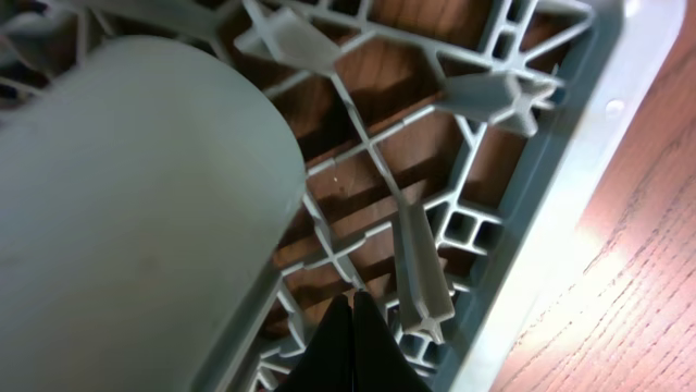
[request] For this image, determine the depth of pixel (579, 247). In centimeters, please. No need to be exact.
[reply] 17 cm.
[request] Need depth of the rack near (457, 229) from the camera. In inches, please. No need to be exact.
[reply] 7 in.
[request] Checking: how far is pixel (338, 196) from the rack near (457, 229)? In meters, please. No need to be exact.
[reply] 0.06 m.
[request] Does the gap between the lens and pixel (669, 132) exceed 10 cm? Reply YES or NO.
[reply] YES.
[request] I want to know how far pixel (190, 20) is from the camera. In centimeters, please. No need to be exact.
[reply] 15 cm.
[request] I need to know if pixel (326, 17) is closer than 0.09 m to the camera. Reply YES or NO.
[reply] NO.
